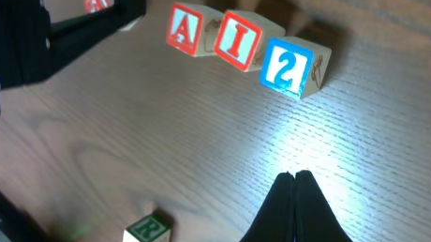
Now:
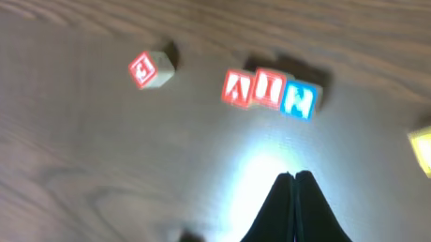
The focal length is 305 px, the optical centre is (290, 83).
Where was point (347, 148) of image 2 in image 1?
[352, 140]
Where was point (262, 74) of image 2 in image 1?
[231, 20]
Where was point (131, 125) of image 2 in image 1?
[103, 75]
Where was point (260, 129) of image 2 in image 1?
[239, 98]
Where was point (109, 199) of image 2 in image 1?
[88, 155]
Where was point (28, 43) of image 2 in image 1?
out of view
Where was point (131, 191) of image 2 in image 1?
[107, 151]
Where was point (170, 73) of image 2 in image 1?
hidden
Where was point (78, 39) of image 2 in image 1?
out of view
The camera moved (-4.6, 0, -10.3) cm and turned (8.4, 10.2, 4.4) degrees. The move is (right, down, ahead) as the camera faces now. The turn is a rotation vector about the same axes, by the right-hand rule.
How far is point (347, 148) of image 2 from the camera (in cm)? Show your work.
In image 1: (352, 140)
Lens distortion: small
Without the rotation = (352, 140) rotated by (-8.4, -10.2, -4.4) degrees = (304, 183)
Shift in x = 304 - 347 = -43 px
Pixels from centre = 304 - 290 = 14 px
Depth = (focal length * move right - pixels from centre * move ahead) / shift = (305 * (-4.6) - 14 * (-10.3)) / (-43) = (-1403 - (-144.2)) / (-43) = -1258.8 / (-43) = 29.3 cm
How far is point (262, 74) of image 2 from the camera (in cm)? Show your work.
In image 1: (231, 20)
Lens distortion: small
Without the rotation = (231, 20) rotated by (-8.4, -10.2, -4.4) degrees = (170, 71)
Shift in x = 170 - 262 = -92 px
Pixels from centre = 170 - 290 = -120 px
Depth = (focal length * move right - pixels from centre * move ahead) / shift = (305 * (-4.6) - (-120) * (-10.3)) / (-92) = (-1403 - 1236) / (-92) = -2639 / (-92) = 28.7 cm
